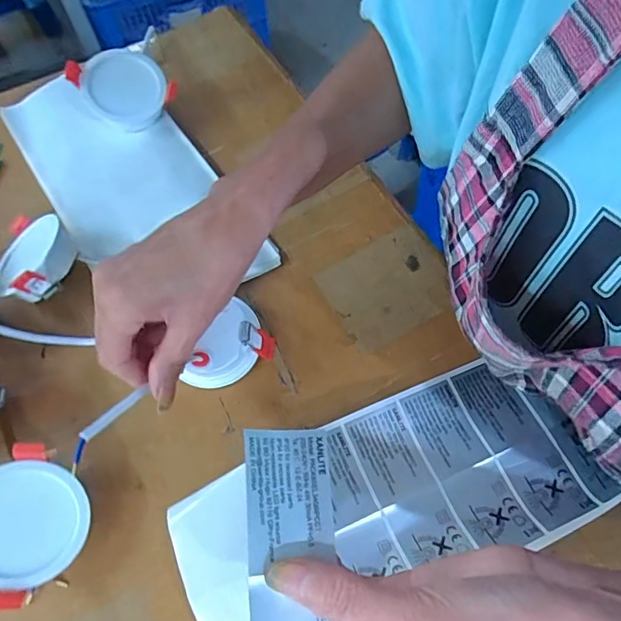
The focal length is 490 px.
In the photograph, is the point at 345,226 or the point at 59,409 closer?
the point at 59,409

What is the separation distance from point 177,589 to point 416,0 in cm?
38.2

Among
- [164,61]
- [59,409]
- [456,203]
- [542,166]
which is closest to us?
[542,166]

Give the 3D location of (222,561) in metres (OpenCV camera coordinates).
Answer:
(-0.053, 0.153, 0.284)

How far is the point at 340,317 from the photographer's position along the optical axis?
15.28 inches

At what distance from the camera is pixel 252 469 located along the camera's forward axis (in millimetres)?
205

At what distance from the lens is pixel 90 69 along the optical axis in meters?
0.479

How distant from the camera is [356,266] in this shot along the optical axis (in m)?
0.413

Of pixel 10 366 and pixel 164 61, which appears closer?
pixel 10 366

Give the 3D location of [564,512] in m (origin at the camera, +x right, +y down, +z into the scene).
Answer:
(0.161, 0.128, 0.294)

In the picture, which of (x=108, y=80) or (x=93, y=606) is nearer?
(x=93, y=606)

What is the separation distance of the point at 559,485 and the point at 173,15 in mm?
1615

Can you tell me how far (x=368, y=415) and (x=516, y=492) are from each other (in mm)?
108

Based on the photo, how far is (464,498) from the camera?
30.6 cm

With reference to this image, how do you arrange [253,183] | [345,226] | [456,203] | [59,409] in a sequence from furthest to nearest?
[345,226], [59,409], [253,183], [456,203]

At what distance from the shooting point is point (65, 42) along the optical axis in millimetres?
2047

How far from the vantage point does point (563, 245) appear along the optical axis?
221mm

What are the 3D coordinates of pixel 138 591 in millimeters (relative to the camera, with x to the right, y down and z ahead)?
(-107, 177, 294)

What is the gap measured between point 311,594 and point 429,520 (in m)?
0.143

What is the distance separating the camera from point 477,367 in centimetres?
35.1

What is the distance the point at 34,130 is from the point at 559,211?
1.556 ft

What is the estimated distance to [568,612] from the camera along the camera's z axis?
0.174 meters

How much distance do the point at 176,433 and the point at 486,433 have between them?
217 millimetres
